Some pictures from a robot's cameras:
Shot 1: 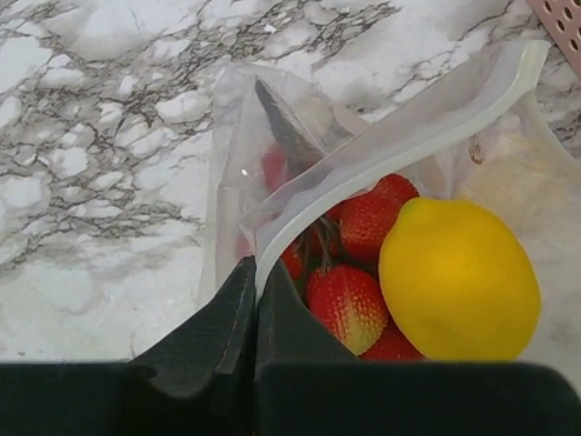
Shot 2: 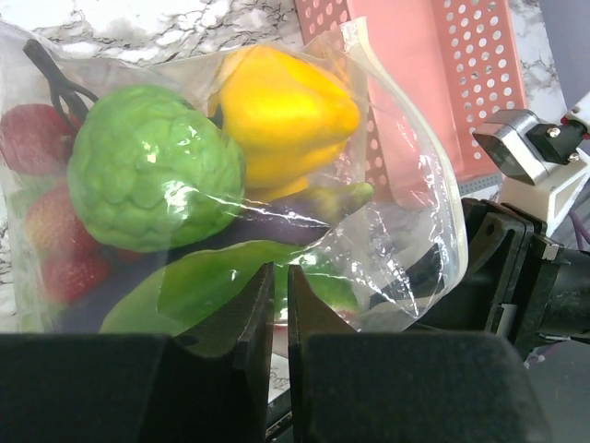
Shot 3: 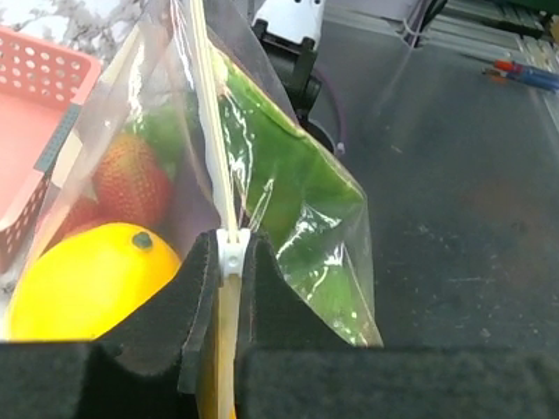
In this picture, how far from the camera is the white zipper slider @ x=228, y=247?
Maybe 133 millimetres.
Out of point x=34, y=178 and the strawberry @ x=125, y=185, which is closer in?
The strawberry @ x=125, y=185.
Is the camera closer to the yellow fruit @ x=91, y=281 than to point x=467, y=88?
Yes
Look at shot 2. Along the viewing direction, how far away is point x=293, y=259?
157 millimetres.
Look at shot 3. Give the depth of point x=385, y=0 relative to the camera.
That's 812 millimetres.
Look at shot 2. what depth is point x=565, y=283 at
Somewhere near 210 millimetres.
